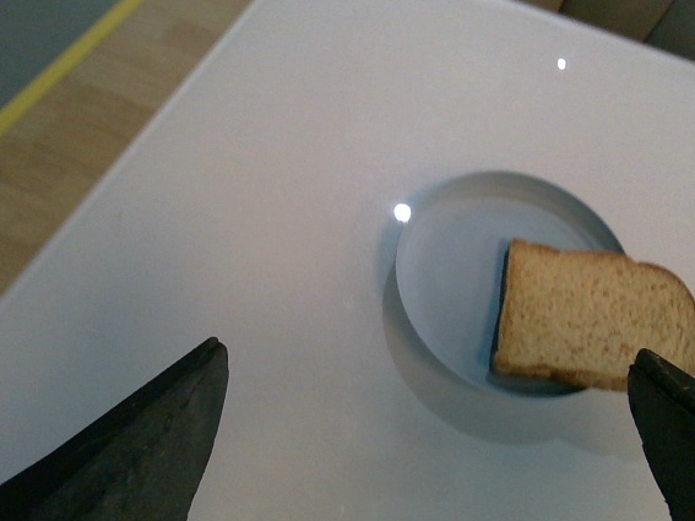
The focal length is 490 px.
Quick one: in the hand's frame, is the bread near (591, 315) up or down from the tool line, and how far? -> down by 15 cm
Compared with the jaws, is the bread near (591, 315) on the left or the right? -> right
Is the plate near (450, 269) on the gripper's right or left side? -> right
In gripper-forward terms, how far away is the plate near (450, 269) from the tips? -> about 27 cm
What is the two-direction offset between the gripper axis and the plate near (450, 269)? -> right by 5 cm / down by 14 cm
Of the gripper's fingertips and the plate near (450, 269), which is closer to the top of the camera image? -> the plate near (450, 269)
